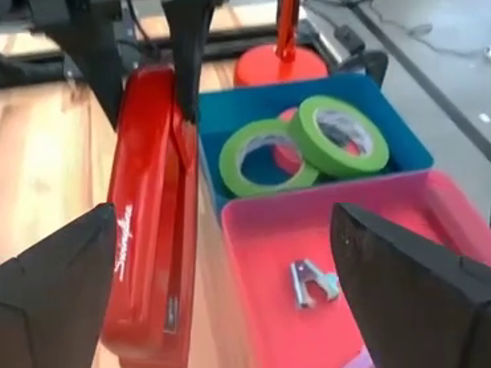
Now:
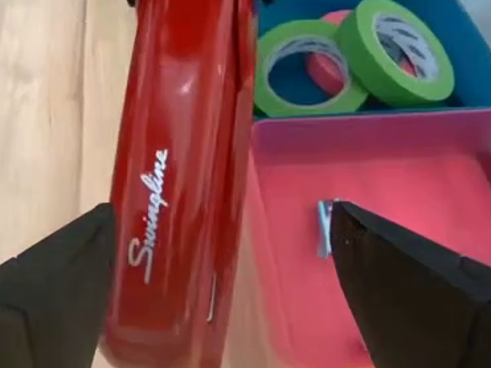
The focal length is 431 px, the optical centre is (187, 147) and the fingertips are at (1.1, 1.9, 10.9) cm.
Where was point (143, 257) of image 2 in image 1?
[118, 267]
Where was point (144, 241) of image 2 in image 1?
[119, 257]
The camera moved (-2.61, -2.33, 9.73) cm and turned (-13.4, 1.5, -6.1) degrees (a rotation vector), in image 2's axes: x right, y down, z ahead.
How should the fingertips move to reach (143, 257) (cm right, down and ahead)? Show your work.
In image 1: (118, 267)
Lens distortion: small
Without the rotation = (118, 267) rotated by (13.4, -1.5, 6.1) degrees = (102, 155)
Disparity in y = 155 − 257 = -102 px
Pixels from centre = 155 − 147 = 8 px
Depth = (focal length × move down − pixels from centre × move ahead) ÷ disparity = (431 × (-2.33) − 8 × 9.73) ÷ (-102) = (-1004.23 − 77.84) ÷ (-102) = -1082.07 ÷ (-102) = 10.6 cm
Right of the camera = (x − centre x) × depth ÷ focal length = (143 − 187) × 10.6 ÷ 431 = -1.1 cm
Down from the camera = (y − centre y) × depth ÷ focal length = (257 − 147) × 10.6 ÷ 431 = 2.7 cm
Offset = (right, down, depth) − fingertips = (-1.1, 2.7, 10.6) − (1.1, 1.9, 10.9) = (-2.2, 0.8, -0.3) cm
Would closing now pinch that exact spot? maybe
